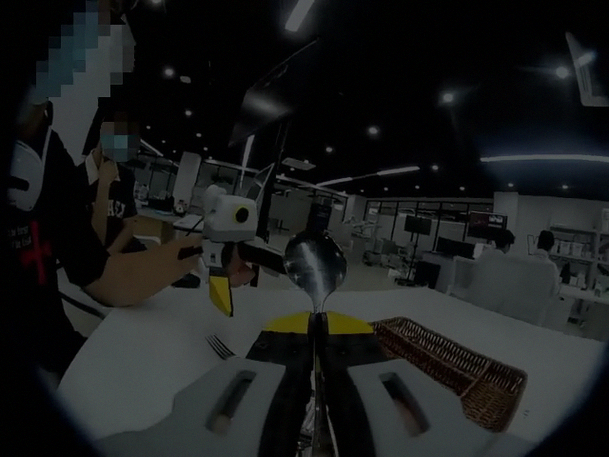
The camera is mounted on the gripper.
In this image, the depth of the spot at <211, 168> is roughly 5.2 m.
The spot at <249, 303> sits 0.5 m from the camera.
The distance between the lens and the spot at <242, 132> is 0.8 m.
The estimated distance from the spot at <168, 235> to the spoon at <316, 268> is 2.0 m.
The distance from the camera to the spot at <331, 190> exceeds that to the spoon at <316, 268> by 5.5 m.
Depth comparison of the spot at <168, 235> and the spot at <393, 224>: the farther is the spot at <393, 224>.
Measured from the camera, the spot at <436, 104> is 2.1 m away.
